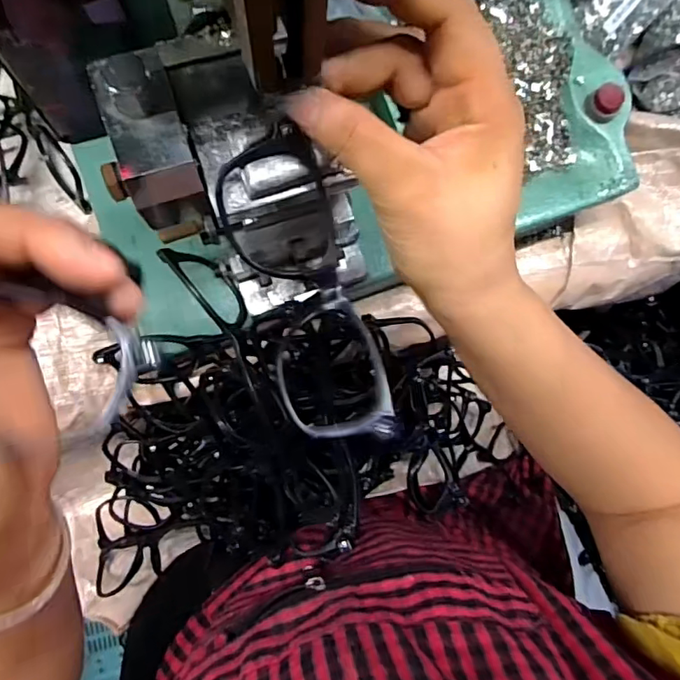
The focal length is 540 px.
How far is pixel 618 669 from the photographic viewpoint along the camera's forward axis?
0.780 ft

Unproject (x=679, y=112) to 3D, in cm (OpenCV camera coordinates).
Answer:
(28.4, -19.0, 45.2)

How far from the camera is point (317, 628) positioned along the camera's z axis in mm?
271

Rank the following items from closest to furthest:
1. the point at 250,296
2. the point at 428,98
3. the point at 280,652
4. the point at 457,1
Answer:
the point at 457,1
the point at 428,98
the point at 280,652
the point at 250,296

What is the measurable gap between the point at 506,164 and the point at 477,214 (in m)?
0.02

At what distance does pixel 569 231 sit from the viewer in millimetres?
441

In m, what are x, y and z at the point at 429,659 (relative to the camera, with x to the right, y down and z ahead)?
(0.040, 0.145, 0.245)

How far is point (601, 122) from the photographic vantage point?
1.236 ft

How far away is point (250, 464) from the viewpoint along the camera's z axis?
1.225 ft

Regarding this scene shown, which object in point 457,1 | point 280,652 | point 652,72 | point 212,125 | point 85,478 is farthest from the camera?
point 85,478

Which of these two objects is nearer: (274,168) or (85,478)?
(274,168)

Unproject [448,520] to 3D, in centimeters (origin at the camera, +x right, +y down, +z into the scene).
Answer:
(9.3, 15.5, 46.5)

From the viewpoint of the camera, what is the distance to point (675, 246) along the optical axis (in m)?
0.46

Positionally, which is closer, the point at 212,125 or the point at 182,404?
the point at 212,125

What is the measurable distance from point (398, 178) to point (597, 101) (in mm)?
247

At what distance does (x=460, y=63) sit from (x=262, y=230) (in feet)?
0.46

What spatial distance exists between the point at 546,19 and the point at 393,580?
38.7 centimetres

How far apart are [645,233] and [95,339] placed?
0.44 meters

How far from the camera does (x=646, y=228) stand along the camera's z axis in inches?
17.69

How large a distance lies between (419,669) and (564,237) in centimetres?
34.2

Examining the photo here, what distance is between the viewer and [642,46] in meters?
0.45

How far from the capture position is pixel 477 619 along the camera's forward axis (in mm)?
266
